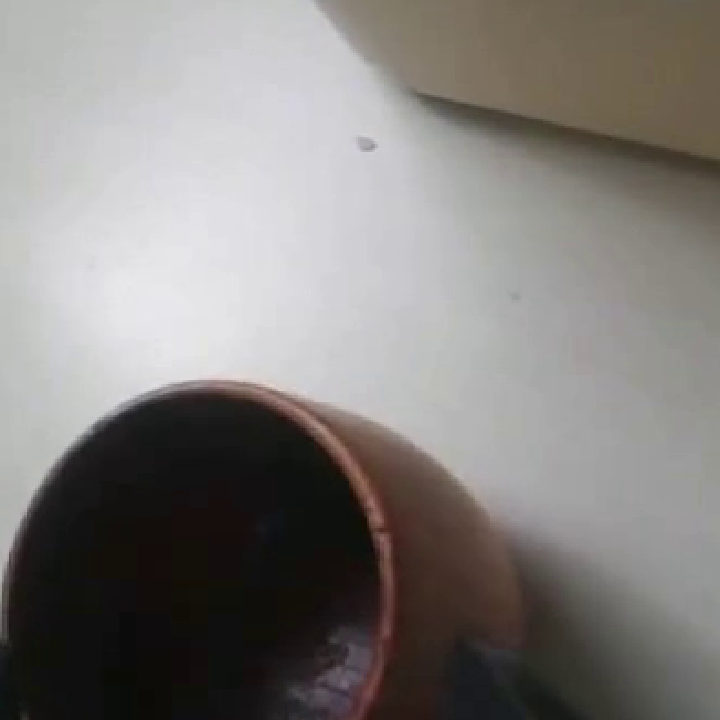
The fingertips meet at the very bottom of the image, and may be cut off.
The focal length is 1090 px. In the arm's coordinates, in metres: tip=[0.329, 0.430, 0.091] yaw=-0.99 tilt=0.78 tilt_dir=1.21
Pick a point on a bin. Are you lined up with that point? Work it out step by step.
Bin: at (641, 43)
Going straight down, the gripper lands at: (331, 715)
Offset right in the image ≈ 0.041 m
Offset up in the image ≈ 0.105 m
Image right, in the arm's axes = (cos(yaw), sin(yaw)) = (cos(-0.99), sin(-0.99)) = (0.549, -0.836)
Image up, in the arm's axes = (-sin(yaw), cos(yaw)) = (0.836, 0.549)
Move = offset right * image right + offset up * image up = 0.041 * (0.549, -0.836) + 0.105 * (0.836, 0.549) = (0.110, 0.023) m
Target = tip + move = (0.329, 0.430) + (0.110, 0.023) = (0.439, 0.453) m
Length of the move = sqrt(0.110^2 + 0.023^2) = 0.112 m
Lined up (within 0.02 m)? 0.112 >= 0.02, so no
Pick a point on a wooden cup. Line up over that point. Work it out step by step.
Wooden cup: at (224, 608)
Going straight down, the gripper lands at: (331, 715)
Offset right in the image ≈ -0.046 m
Offset up in the image ≈ 0.019 m
Image right, in the arm's axes = (cos(yaw), sin(yaw)) = (cos(-0.99), sin(-0.99)) = (0.549, -0.836)
Image up, in the arm's axes = (-sin(yaw), cos(yaw)) = (0.836, 0.549)
Move = offset right * image right + offset up * image up = -0.046 * (0.549, -0.836) + 0.019 * (0.836, 0.549) = (-0.009, 0.049) m
Target = tip + move = (0.329, 0.430) + (-0.009, 0.049) = (0.320, 0.479) m
Length of the move = sqrt((-0.009)^2 + 0.049^2) = 0.050 m
Lined up before the move (within 0.02 m)? 0.050 >= 0.02, so no
